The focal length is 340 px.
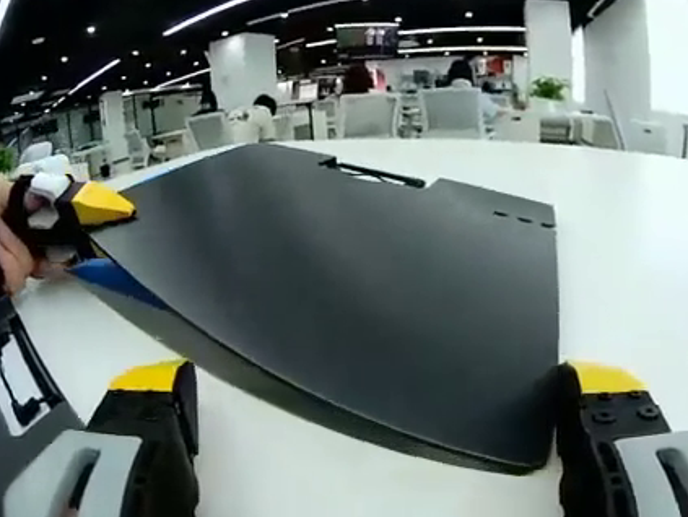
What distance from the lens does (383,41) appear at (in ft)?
8.90

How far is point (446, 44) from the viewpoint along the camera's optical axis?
5002mm

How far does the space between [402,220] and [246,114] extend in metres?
2.69

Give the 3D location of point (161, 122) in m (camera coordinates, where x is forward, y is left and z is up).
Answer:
(5.127, 3.285, 2.267)

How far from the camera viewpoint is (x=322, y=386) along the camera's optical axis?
0.12 m

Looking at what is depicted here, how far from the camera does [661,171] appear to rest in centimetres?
39.9

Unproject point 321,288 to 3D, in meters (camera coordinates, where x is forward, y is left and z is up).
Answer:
(0.164, 0.011, -0.014)

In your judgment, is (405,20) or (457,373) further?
(405,20)

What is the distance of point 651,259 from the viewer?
0.18 meters

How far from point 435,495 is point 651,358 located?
0.12 metres

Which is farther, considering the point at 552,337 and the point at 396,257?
the point at 396,257

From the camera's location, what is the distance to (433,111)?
2.24 metres

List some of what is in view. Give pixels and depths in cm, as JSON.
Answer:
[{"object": "black folder", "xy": [355, 283], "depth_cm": 16.7}]

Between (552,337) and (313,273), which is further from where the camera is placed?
(313,273)

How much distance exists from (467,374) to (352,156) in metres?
0.55

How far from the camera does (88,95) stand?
5.00 metres

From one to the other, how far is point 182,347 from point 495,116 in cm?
283.2

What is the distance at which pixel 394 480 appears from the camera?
0.311ft
